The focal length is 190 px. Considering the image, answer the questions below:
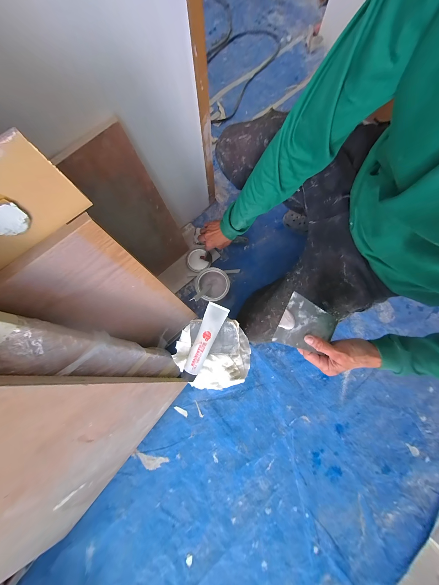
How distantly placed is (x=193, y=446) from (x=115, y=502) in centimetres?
27.3

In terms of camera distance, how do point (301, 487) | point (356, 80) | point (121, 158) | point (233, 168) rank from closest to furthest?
1. point (356, 80)
2. point (121, 158)
3. point (233, 168)
4. point (301, 487)

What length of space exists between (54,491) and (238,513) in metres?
0.492

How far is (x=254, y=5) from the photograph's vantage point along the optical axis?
98.0 centimetres

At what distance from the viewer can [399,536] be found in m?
0.533

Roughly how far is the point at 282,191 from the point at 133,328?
44.5 centimetres

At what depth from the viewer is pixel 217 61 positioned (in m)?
0.912

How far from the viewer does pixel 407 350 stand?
1.038 feet

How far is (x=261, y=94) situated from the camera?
34.31 inches

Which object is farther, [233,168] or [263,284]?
[263,284]

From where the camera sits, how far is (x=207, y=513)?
22.66 inches

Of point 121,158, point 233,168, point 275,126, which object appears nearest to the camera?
point 121,158

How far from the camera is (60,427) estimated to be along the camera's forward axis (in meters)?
0.323

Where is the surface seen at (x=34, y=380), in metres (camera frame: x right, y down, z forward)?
(-0.241, 0.114, 0.250)

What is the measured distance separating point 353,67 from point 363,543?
1046mm

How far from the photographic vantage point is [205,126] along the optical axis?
479 millimetres

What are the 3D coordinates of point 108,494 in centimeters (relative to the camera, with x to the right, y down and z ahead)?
(-33.7, 61.2, 58.3)

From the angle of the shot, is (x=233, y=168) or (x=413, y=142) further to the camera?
(x=233, y=168)

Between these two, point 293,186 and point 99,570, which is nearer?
point 293,186

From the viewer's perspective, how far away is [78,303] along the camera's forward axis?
12.15 inches

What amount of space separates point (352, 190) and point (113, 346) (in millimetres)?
567

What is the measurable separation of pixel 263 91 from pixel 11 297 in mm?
1213

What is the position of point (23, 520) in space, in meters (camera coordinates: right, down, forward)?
(-0.385, 0.448, 0.377)
